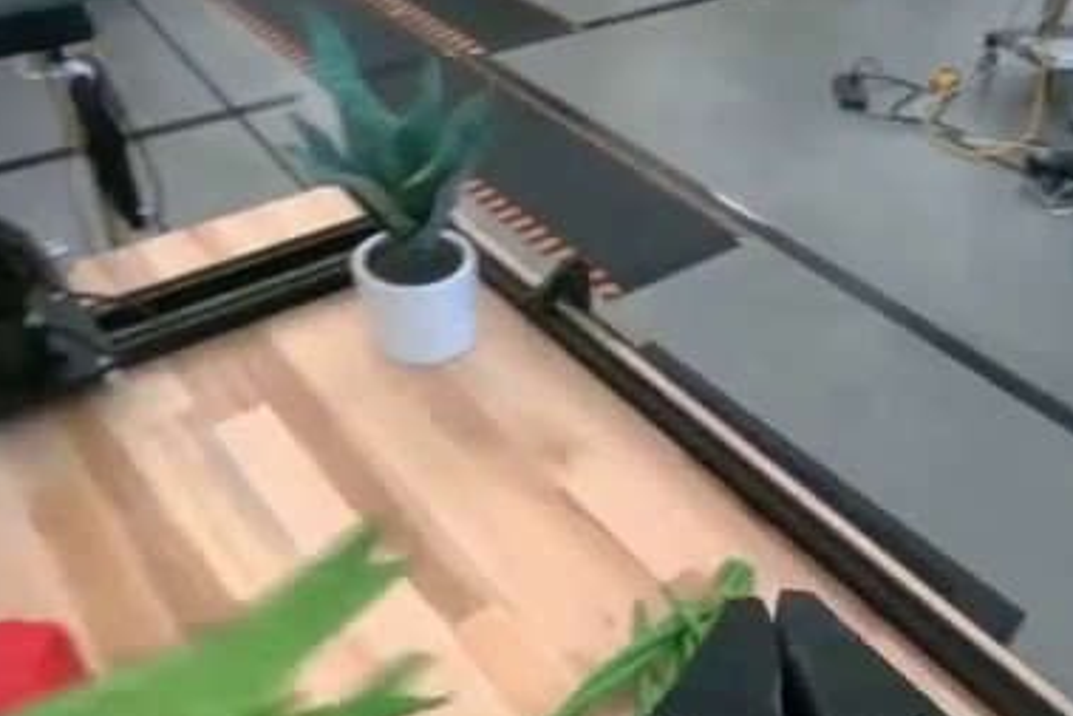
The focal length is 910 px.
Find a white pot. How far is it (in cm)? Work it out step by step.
Pixel: (420, 315)
Endpoints: (359, 301), (475, 297)
Size in pixels = sqrt((475 - 359)^2 + (301 - 297)^2) = 116 px
True size: about 9.4 cm
Depth = focal length * true size / size in pixels = 910 * 9.4 / 116 = 73.7 cm
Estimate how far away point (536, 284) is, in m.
0.823
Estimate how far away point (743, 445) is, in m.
0.704
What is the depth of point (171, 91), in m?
3.058
